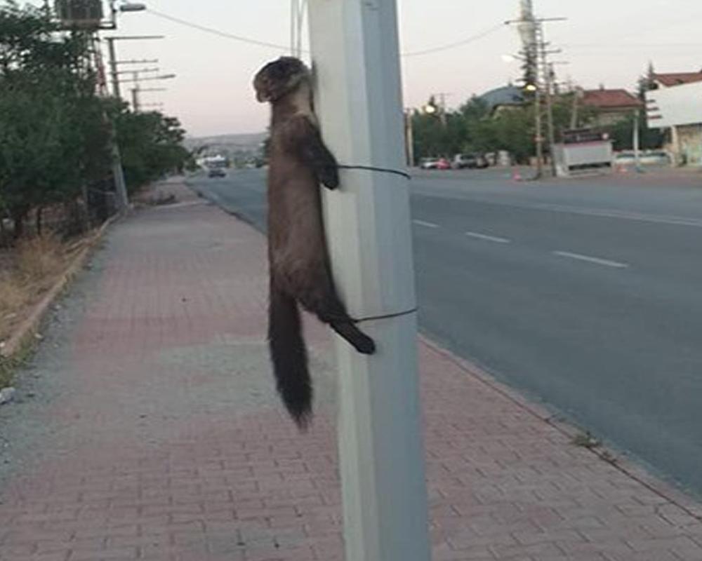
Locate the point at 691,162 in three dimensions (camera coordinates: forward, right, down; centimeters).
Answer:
(7256, 2031, -705)

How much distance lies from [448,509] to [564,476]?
0.84 meters

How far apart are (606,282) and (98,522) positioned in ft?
33.5

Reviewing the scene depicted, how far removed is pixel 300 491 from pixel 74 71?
102 ft

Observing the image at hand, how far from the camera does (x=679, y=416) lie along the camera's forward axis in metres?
7.79

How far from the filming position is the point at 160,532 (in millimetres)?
5438

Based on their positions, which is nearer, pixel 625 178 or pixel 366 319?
pixel 366 319

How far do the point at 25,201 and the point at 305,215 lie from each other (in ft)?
87.9

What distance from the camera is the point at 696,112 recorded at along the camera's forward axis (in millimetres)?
68562

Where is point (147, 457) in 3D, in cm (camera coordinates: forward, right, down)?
(696, -116, 101)

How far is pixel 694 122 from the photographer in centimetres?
6944

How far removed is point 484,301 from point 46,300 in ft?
17.7

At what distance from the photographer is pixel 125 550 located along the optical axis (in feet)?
17.1

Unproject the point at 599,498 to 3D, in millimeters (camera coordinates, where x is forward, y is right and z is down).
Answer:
(5781, 1182, 1038)

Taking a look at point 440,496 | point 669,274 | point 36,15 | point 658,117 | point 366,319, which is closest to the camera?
point 366,319

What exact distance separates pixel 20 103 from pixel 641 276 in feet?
54.7

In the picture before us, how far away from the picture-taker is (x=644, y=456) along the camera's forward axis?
22.6ft

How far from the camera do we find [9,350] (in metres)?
10.9

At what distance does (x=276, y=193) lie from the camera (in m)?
2.79

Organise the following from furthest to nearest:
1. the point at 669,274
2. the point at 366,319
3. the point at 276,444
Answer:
the point at 669,274
the point at 276,444
the point at 366,319

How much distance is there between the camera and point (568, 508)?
222 inches

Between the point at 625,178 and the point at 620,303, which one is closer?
the point at 620,303

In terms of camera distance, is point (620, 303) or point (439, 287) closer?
point (620, 303)
